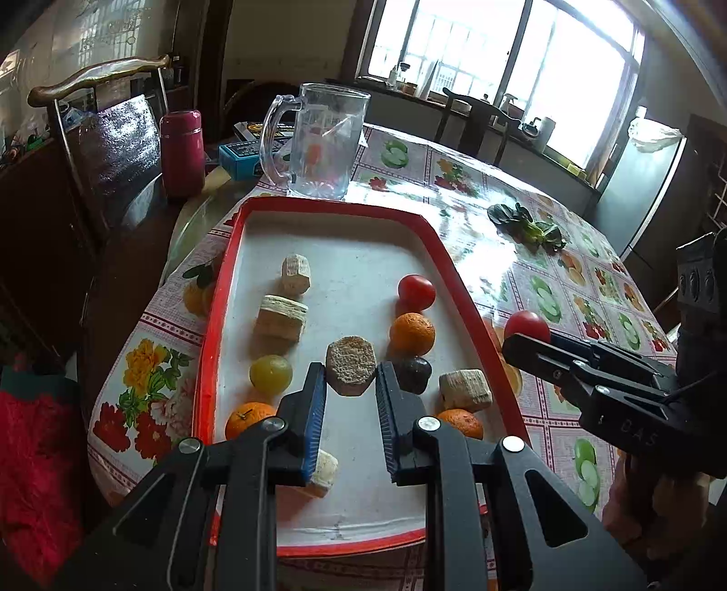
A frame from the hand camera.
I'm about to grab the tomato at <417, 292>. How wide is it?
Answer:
3.4 cm
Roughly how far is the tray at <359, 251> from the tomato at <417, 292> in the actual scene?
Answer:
8.5 cm
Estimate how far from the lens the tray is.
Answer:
28.8 cm
